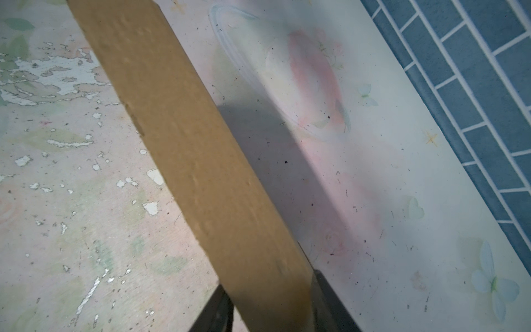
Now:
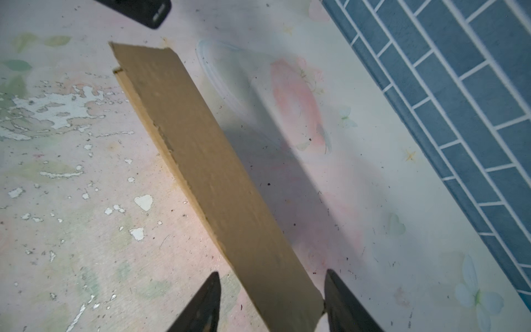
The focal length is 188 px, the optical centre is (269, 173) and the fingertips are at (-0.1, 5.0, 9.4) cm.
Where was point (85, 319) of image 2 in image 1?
[100, 292]
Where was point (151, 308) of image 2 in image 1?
[167, 283]
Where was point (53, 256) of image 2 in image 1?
[65, 227]
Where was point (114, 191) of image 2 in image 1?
[126, 163]
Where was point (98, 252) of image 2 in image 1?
[110, 226]
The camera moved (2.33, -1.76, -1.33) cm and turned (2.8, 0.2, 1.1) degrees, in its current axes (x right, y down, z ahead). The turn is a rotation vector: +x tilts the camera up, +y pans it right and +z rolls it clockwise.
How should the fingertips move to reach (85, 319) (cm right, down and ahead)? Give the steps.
In image 1: (100, 292)
Lens distortion: small
Corrected for the turn = (100, 292) rotated by (-2.8, -0.2, -1.1) degrees = (96, 309)
Disparity in x = 96 - 85 = 11 px
Pixels from centre = 96 - 269 = -173 px
Depth = (focal length * move right - pixels from centre * move ahead) / disparity = (188 * 2.33 - (-173) * (-1.33)) / 11 = (438.04 - 230.09) / 11 = 207.95 / 11 = 18.9 cm
Right of the camera ~ -18.8 cm
Down from the camera ~ 13.7 cm
From the fingertips = (right, down, depth) - fingertips = (-18.8, 13.7, 18.9) - (-0.1, 5.0, 9.4) = (-18.7, 8.7, 9.5) cm
Would the fingertips close on that exact spot? no
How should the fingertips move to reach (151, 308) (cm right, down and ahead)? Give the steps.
In image 1: (167, 283)
Lens distortion: small
Corrected for the turn = (167, 283) rotated by (-2.8, -0.2, -1.1) degrees = (165, 298)
Disparity in x = 165 - 151 = 14 px
Pixels from centre = 165 - 269 = -104 px
Depth = (focal length * move right - pixels from centre * move ahead) / disparity = (188 * 2.33 - (-104) * (-1.33)) / 14 = (438.04 - 138.32) / 14 = 299.72 / 14 = 21.4 cm
Right of the camera ~ -13.6 cm
Down from the camera ~ 14.4 cm
From the fingertips = (right, down, depth) - fingertips = (-13.6, 14.4, 21.4) - (-0.1, 5.0, 9.4) = (-13.5, 9.4, 12.0) cm
Would the fingertips close on that exact spot? no
